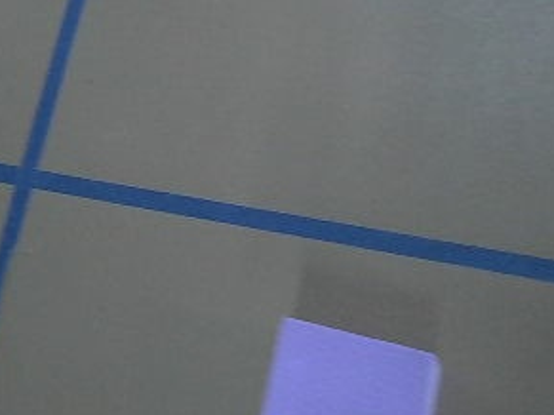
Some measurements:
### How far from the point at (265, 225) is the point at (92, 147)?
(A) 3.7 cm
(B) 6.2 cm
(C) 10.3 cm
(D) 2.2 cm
C

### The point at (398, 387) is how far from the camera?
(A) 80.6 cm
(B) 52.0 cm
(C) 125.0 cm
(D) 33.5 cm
D

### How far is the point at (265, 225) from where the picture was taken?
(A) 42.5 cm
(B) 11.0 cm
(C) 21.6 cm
A

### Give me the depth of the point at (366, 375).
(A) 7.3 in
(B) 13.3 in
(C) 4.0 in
B

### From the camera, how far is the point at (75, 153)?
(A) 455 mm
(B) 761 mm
A

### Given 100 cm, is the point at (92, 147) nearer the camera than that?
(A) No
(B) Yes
B

